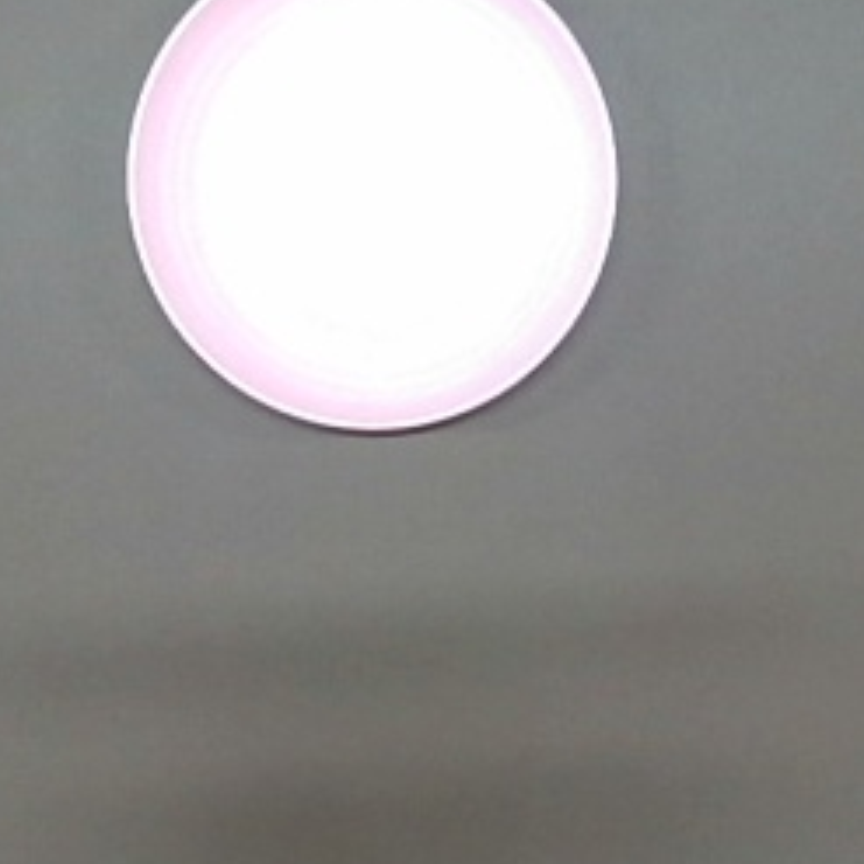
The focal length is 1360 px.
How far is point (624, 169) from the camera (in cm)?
56.7
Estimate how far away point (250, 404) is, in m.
0.582
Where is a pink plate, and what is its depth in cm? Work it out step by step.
Position in the image: (372, 162)
Endpoints: (131, 180), (613, 180)
Size in the image = 613 − 131 = 482 px
Real size ≈ 19.5 cm
Depth = focal length × real size / size in the image = 1360 × 19.5 / 482 = 55.0 cm
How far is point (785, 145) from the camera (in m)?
0.565
